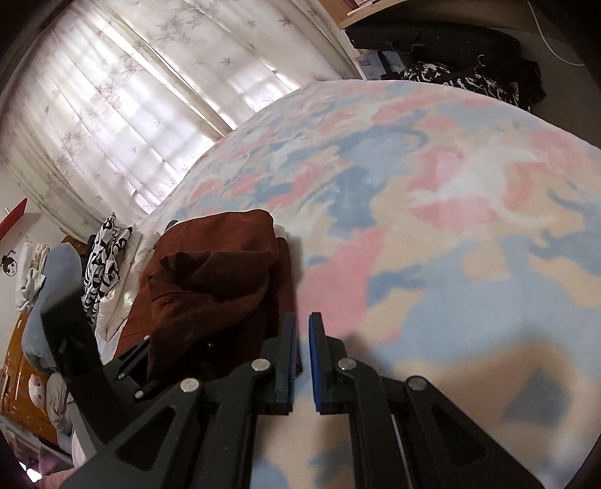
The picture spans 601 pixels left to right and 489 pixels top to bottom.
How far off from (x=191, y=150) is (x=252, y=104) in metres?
0.465

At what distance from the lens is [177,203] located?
76.8 cm

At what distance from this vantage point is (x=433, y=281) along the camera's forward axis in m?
0.136

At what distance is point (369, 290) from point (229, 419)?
136 mm

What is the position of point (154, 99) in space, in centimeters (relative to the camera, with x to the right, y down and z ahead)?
(-83.8, -90.7, 87.1)

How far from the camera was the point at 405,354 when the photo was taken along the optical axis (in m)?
0.119

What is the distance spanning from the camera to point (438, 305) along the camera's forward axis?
0.125 m

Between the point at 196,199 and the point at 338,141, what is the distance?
490 mm

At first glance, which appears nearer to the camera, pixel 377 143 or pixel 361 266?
pixel 361 266

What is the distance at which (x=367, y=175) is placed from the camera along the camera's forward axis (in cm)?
24.9

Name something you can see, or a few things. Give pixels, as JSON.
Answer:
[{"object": "garment", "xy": [214, 278]}]

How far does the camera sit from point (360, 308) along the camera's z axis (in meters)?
0.160

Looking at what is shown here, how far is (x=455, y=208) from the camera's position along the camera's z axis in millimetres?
154

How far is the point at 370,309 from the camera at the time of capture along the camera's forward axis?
155 mm

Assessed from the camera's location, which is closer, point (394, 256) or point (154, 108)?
point (394, 256)

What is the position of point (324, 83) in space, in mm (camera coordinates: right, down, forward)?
(89, -681, 702)

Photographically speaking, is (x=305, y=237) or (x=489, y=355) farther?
(x=305, y=237)

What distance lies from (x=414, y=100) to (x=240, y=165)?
45.4 centimetres
